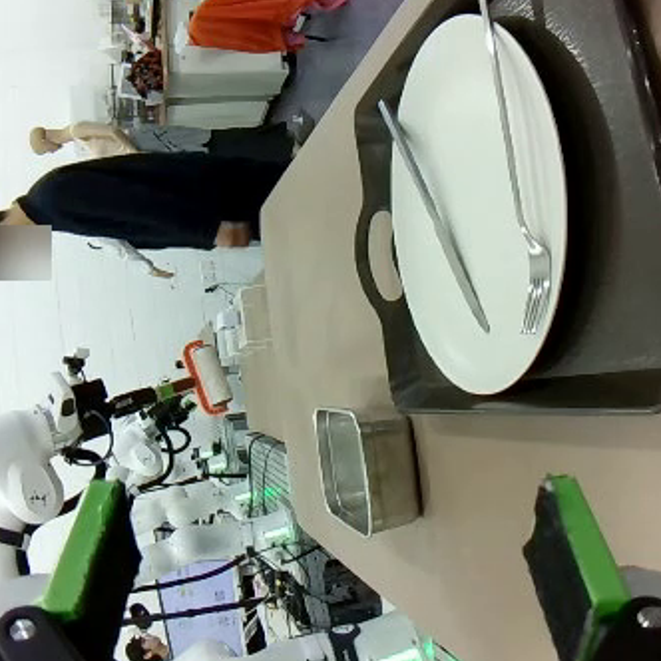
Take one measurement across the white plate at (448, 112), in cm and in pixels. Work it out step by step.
Physical span: about 25.5 cm
Edge pixels: (467, 14), (491, 392)
Span in the image = sqrt((491 - 467)^2 + (392 - 14)^2) = 379 px
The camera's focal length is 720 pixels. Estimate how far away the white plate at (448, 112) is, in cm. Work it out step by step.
Distance from the camera = focal length * physical span / span in the image = 720 * 25.5 / 379 = 48.4 cm
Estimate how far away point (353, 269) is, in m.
0.817
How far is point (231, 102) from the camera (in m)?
4.387
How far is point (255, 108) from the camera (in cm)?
452.3
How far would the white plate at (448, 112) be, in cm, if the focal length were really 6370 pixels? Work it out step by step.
Distance from the camera = focal length * physical span / span in the image = 6370 * 25.5 / 379 = 428.6 cm
